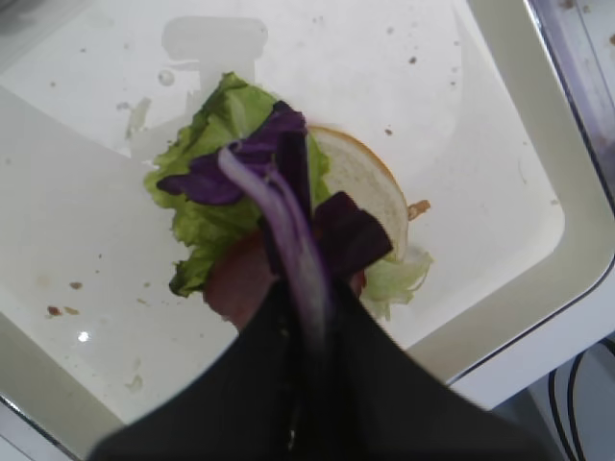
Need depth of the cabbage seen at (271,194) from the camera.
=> 4.5 inches.
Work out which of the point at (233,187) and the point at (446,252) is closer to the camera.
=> Going with the point at (233,187).
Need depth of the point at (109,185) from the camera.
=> 7.5 inches.
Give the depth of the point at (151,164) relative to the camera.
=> The depth is 7.5 inches.
